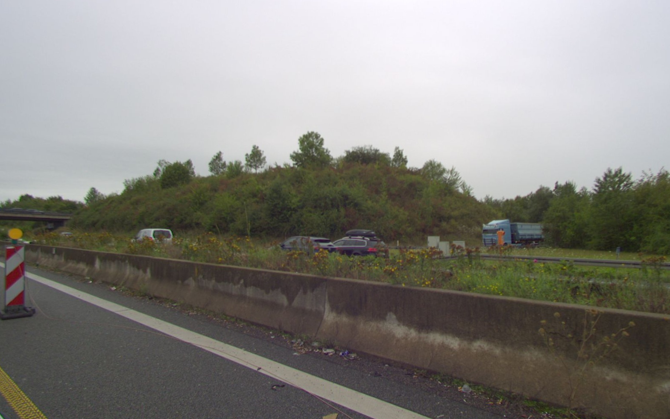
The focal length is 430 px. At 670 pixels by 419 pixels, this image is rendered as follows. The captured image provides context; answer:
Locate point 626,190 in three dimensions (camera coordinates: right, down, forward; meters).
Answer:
(25.52, -1.65, 36.53)

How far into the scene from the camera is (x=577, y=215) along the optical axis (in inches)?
1664

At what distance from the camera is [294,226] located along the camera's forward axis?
58.2 m

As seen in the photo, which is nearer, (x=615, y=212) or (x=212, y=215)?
(x=615, y=212)

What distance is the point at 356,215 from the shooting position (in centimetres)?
5909

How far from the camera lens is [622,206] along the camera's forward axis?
1372 inches

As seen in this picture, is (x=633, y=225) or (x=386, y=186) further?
(x=386, y=186)

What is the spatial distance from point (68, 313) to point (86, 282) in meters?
4.92

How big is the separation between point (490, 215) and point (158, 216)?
58658 millimetres

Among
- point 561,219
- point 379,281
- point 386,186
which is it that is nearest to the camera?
point 379,281

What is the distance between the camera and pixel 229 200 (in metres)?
64.3

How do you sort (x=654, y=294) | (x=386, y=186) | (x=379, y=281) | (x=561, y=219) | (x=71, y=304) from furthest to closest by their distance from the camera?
(x=386, y=186) > (x=561, y=219) > (x=71, y=304) > (x=379, y=281) > (x=654, y=294)

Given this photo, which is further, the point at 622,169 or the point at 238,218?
the point at 238,218

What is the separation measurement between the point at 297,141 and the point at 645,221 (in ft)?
189

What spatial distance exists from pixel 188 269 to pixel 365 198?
57.0 meters

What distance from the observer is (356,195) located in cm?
6013

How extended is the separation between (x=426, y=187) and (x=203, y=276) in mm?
66876

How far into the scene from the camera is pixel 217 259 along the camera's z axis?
8.17 metres

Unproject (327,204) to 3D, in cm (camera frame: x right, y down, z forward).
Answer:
(-96, -63, 5970)

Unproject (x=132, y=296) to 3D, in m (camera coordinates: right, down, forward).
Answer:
(-4.37, 1.83, 9.30)

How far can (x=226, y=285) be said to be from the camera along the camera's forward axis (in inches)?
283

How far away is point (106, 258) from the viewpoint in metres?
12.0

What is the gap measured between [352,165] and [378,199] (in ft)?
44.4
